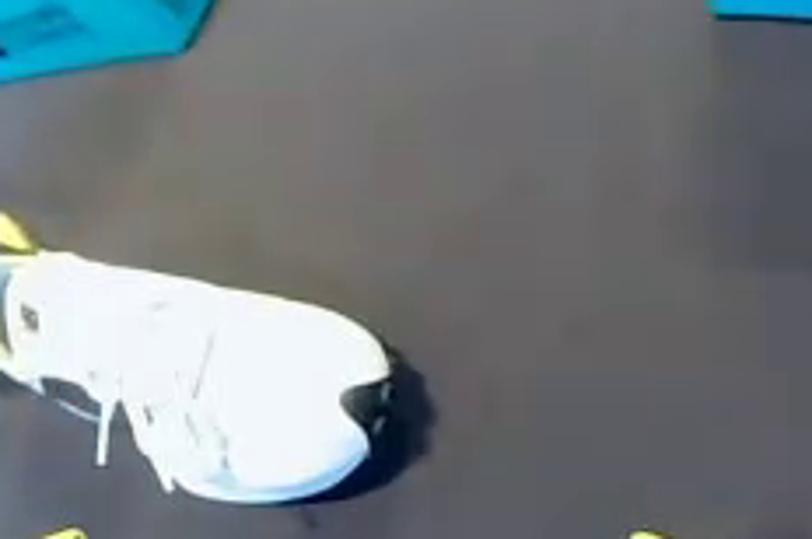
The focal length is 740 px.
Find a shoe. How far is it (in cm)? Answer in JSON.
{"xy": [253, 397], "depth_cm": 31.6}
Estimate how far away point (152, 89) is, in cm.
58.1
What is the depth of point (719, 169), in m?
0.325
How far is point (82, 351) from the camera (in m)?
0.364
